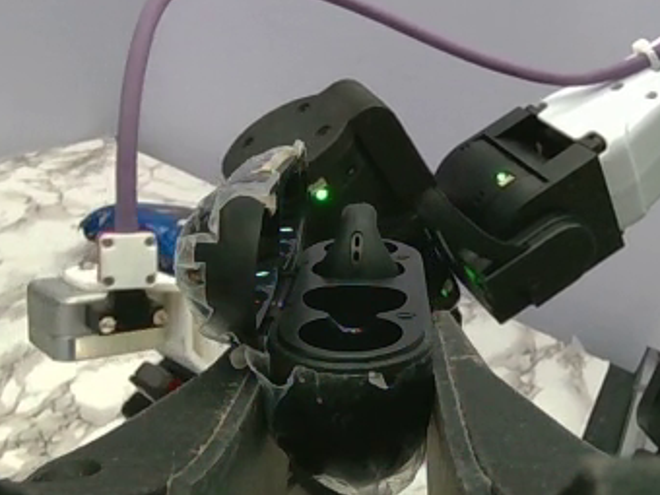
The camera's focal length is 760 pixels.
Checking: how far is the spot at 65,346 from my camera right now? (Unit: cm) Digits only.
26.2

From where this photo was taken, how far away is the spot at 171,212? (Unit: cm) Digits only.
74.0

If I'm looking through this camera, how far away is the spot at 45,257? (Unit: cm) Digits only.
73.9

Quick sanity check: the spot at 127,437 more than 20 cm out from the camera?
no

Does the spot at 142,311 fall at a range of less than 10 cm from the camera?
no

